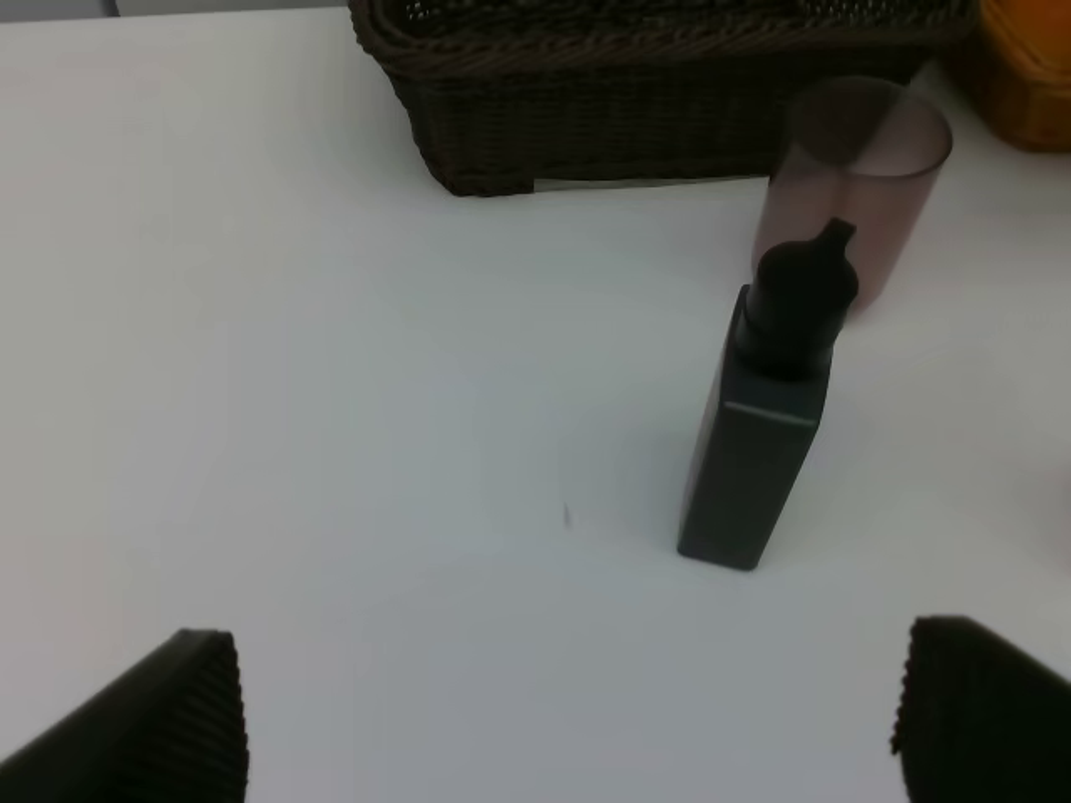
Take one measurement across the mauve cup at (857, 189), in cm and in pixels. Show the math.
Real size: about 6.4 cm
Endpoints: (783, 157), (918, 216)
Size in the image = sqrt((918 - 783)^2 + (216 - 157)^2) = 147 px
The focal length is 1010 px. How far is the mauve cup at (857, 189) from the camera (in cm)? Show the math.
Distance from the camera = focal length * real size / size in the image = 1010 * 6.4 / 147 = 44.0 cm
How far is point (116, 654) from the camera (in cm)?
37.6
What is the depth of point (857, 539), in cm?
42.3
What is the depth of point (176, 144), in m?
0.548
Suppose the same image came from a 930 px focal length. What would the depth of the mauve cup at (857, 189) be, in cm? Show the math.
Distance from the camera = focal length * real size / size in the image = 930 * 6.4 / 147 = 40.5 cm
